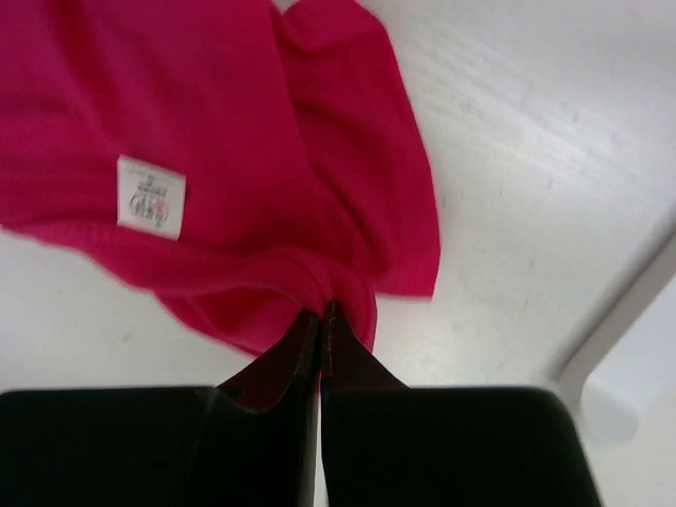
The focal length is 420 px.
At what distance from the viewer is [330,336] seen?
4.33 inches

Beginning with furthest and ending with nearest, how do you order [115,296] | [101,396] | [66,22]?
[115,296] > [66,22] > [101,396]

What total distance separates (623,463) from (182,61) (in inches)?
11.26

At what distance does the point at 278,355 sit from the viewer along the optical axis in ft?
0.317

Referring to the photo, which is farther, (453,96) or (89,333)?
(89,333)

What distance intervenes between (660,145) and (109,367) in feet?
0.962

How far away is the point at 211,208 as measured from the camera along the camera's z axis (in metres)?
0.179

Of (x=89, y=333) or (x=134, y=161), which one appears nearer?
(x=134, y=161)

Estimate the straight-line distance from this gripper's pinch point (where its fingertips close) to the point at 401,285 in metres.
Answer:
0.056

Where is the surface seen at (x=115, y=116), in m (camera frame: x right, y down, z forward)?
(-0.093, -0.058, 0.172)

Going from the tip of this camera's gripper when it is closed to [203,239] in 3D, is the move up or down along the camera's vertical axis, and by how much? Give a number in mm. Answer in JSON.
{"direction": "up", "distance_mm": 27}

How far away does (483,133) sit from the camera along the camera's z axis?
0.181m

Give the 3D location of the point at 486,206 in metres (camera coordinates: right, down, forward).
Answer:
(0.066, -0.023, 0.189)

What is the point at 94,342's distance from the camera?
229 mm

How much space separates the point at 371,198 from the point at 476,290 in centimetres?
7.0

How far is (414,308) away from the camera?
20.6 centimetres

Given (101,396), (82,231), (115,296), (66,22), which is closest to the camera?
(101,396)

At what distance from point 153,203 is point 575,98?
0.185 metres

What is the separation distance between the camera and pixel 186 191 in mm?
178

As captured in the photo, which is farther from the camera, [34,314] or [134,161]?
[34,314]

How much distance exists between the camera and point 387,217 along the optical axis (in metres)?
0.183

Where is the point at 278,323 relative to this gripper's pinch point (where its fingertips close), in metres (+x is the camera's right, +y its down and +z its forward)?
(-0.022, 0.010, 0.032)

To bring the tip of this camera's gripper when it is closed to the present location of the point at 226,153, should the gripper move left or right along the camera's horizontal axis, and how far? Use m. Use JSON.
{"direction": "left", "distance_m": 0.041}

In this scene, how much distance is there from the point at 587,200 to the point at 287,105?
13.7 centimetres

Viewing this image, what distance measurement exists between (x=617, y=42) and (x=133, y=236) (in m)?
0.219

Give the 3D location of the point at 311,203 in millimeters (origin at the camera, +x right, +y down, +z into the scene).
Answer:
(-12, -22, 176)

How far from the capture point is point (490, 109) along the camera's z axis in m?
0.178
